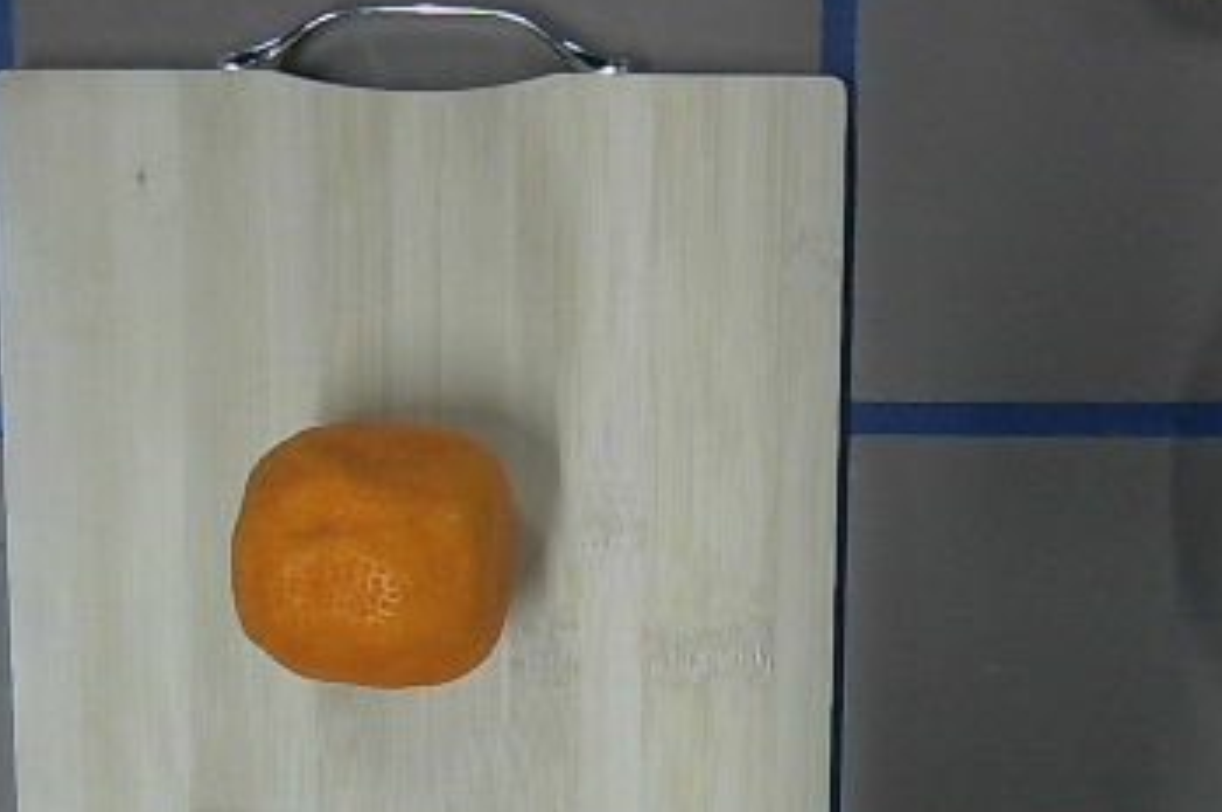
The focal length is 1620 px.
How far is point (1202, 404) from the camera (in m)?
0.47
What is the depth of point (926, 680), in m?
0.48
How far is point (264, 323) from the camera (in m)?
0.46
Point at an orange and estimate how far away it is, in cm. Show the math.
Pixel: (379, 554)
Edges: (232, 554), (516, 554)
Size in pixels = 516 - 232 = 284 px
Physical size: about 7.4 cm
Depth = focal length * physical size / size in pixels = 1620 * 7.4 / 284 = 42.2 cm
